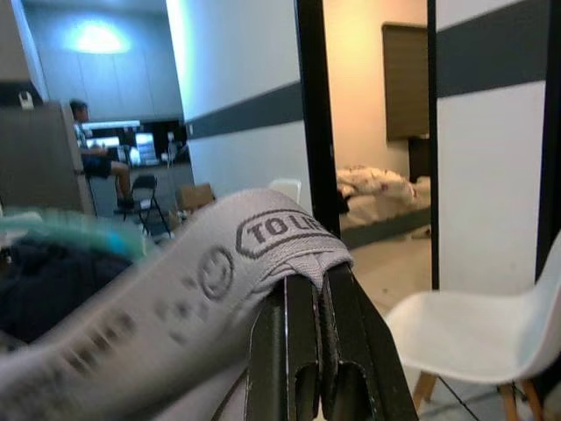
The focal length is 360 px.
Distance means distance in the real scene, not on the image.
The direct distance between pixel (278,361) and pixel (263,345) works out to 0.5 centimetres.
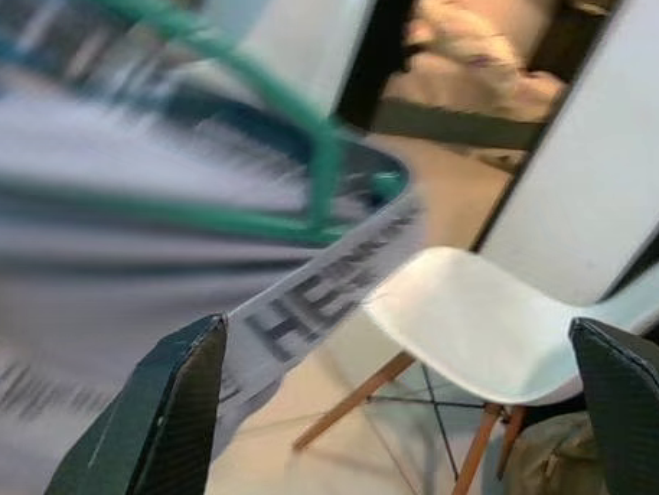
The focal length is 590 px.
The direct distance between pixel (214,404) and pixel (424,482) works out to 110.5 centimetres.
